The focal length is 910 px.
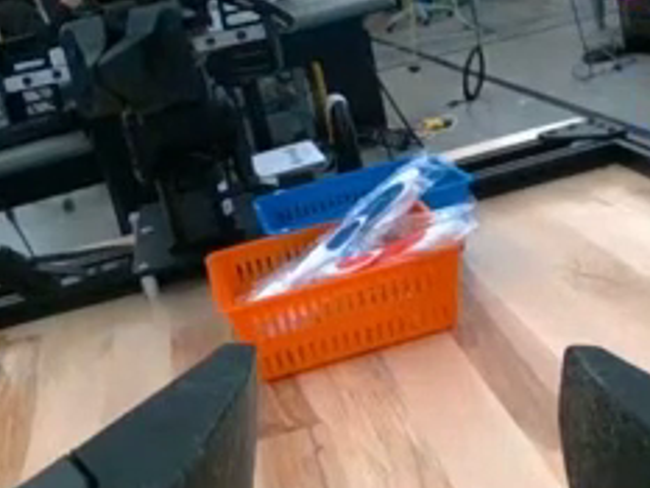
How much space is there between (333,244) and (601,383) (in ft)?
1.565

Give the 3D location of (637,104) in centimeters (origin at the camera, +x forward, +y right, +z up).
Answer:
(396.8, 137.0, 61.3)

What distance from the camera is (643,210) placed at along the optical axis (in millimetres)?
670

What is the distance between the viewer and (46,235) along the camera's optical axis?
1.133 meters

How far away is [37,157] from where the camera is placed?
111.1 centimetres

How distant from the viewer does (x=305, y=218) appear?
717 millimetres

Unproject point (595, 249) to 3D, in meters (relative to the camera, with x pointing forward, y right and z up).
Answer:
(0.619, 0.184, -0.004)

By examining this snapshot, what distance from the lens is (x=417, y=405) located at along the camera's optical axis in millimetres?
483

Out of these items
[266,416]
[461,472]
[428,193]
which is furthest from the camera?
[428,193]

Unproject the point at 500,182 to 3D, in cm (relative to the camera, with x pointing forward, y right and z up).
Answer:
(78.0, 15.1, 5.3)

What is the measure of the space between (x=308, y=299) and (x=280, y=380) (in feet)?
0.185

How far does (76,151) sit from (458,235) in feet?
2.340

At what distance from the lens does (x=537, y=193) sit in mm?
755

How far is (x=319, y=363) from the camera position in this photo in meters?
0.542

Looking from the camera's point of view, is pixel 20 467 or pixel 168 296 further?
pixel 168 296

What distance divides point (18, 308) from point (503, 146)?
448mm

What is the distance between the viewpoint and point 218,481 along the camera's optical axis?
85 millimetres

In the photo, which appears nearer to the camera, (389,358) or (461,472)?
(461,472)

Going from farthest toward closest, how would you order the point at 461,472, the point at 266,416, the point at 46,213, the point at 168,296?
the point at 46,213, the point at 168,296, the point at 266,416, the point at 461,472

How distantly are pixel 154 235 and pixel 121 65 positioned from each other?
0.908 feet

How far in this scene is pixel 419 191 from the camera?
59.9 cm

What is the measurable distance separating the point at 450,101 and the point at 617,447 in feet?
14.628

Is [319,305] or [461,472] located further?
[319,305]
